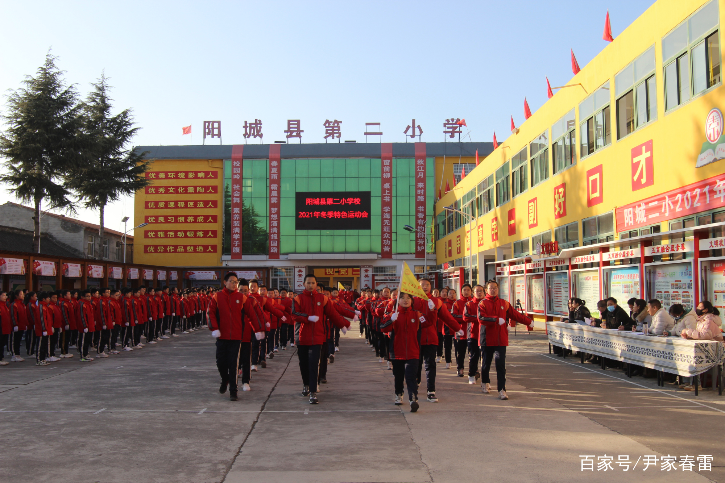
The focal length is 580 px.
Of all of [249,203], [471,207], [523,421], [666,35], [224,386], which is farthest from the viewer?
[249,203]

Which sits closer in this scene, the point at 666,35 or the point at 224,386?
the point at 224,386

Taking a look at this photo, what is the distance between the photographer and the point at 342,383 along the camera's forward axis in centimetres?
1044

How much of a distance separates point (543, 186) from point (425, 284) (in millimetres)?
14215

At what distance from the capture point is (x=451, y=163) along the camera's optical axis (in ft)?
160

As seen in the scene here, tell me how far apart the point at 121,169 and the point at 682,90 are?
3138 centimetres

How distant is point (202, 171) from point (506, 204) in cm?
2901

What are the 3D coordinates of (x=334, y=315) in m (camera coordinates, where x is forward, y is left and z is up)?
(9.23, 0.44, -1.16)

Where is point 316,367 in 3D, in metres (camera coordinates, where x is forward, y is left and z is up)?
(8.62, 0.68, -1.87)

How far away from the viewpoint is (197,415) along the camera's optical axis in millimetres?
7488

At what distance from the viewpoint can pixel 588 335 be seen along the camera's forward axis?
1255cm

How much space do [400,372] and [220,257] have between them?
41.9 m

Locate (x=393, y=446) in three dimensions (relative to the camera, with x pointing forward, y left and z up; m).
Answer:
(5.91, -0.31, -2.07)

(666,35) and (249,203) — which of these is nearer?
(666,35)

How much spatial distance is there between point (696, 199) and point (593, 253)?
5.86 meters

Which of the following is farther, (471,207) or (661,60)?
(471,207)

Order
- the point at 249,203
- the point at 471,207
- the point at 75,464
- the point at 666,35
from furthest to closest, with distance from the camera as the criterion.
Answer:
the point at 249,203 > the point at 471,207 > the point at 666,35 > the point at 75,464

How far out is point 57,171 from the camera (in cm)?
2794

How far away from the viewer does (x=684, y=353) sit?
29.0ft

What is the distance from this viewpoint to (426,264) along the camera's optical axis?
159 ft

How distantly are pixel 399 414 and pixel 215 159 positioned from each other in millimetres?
43847

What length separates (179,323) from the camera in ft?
82.4

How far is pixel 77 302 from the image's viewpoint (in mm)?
15164
